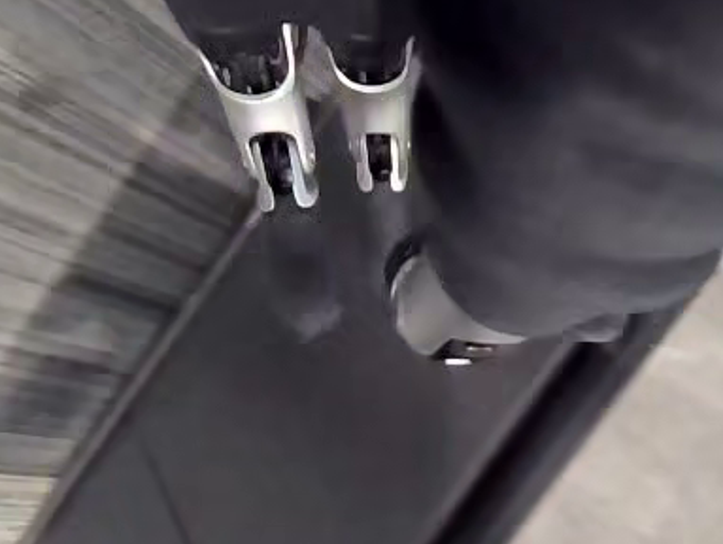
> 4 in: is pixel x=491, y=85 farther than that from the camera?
no
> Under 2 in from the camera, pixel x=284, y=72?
no
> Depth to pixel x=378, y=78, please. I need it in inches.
Looks like 4.1 in.
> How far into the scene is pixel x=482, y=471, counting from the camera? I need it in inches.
About 12.7 in.
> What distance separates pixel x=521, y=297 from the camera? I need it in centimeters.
Its depth is about 10.7 cm.
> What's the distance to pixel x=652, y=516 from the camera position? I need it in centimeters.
57.7 cm or so.
